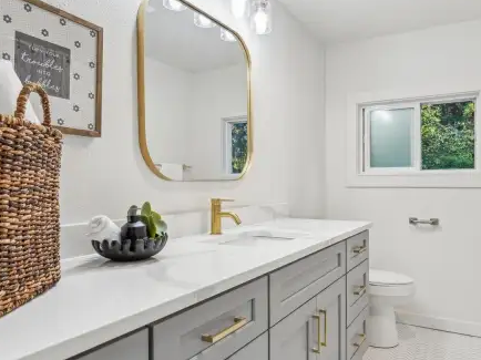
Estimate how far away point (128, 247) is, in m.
1.124
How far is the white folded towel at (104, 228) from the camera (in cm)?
111.3
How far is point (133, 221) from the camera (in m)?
1.141
